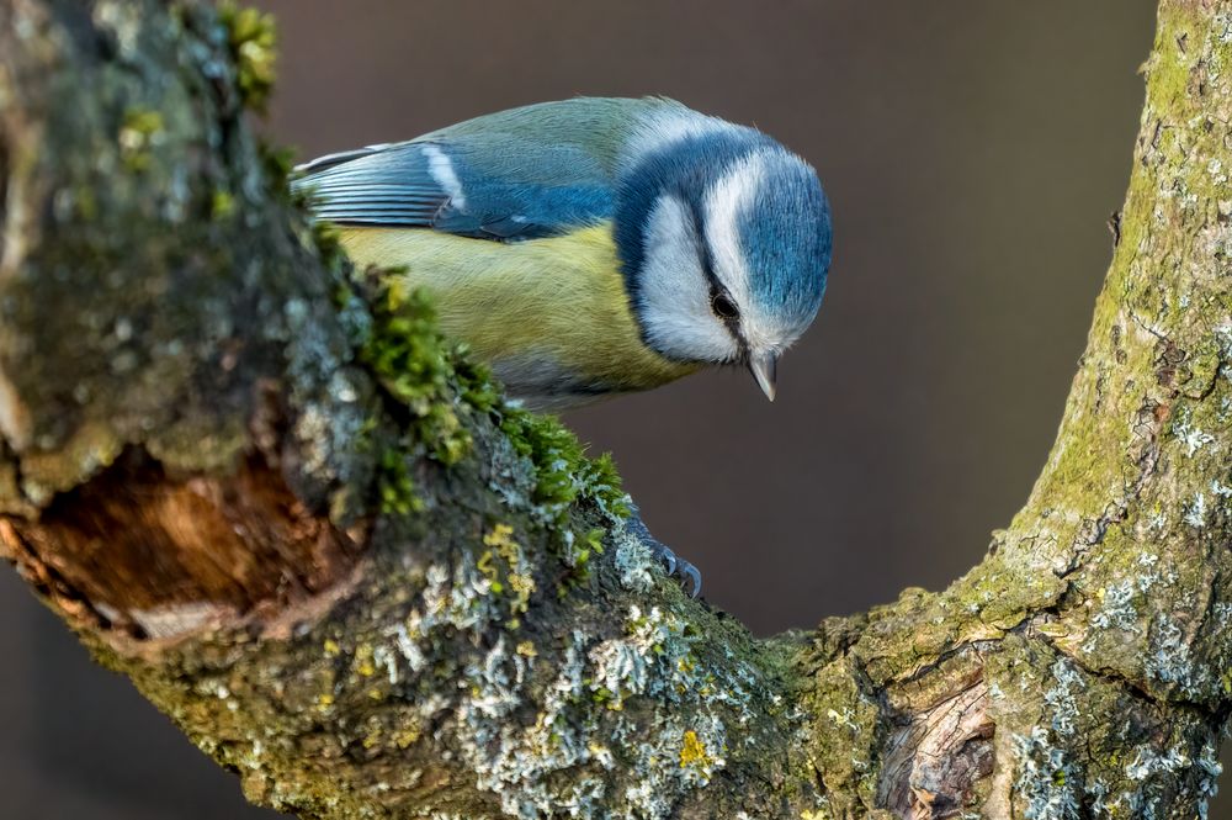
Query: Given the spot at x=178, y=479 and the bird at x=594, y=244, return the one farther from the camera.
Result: The bird at x=594, y=244.
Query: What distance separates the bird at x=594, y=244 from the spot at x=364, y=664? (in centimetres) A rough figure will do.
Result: 9cm.
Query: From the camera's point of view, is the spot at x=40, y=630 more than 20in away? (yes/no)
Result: No.
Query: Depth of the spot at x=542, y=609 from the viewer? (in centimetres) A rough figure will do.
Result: 16cm.
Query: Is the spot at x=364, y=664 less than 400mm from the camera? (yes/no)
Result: Yes.
